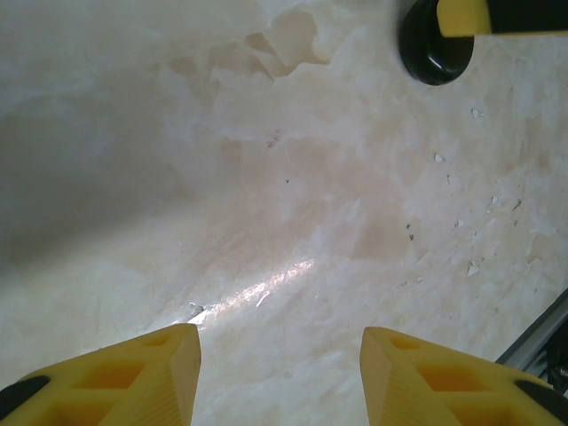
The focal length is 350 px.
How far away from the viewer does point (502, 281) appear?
0.972 ft

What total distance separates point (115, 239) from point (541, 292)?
39.0 cm

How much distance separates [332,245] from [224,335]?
0.07 metres

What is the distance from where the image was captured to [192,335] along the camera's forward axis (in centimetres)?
8.4

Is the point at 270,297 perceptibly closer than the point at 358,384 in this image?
Yes

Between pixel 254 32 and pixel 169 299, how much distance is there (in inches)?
4.74

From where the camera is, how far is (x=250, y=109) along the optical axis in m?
0.15

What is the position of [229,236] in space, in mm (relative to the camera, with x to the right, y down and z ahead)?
(-22, 9, 157)

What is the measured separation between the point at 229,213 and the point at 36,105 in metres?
0.08

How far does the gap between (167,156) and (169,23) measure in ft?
0.17

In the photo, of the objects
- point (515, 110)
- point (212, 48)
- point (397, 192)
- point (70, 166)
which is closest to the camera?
point (70, 166)

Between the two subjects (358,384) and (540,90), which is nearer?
(358,384)

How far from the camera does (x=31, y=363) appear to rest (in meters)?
0.12

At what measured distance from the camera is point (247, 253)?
162 millimetres

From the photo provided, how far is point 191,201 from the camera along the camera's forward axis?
0.15m

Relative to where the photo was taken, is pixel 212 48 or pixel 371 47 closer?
pixel 212 48

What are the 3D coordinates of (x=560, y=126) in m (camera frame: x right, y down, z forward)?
(0.262, -0.083, 0.320)

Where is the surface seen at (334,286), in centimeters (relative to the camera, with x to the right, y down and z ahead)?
(3.1, 3.9, 19.3)

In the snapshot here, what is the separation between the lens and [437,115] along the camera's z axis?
0.735ft

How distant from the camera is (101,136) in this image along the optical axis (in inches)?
4.94

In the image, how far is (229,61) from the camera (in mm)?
147

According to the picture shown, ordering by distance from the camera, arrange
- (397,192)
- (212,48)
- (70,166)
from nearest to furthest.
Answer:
(70,166)
(212,48)
(397,192)

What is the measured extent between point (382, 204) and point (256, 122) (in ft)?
0.31
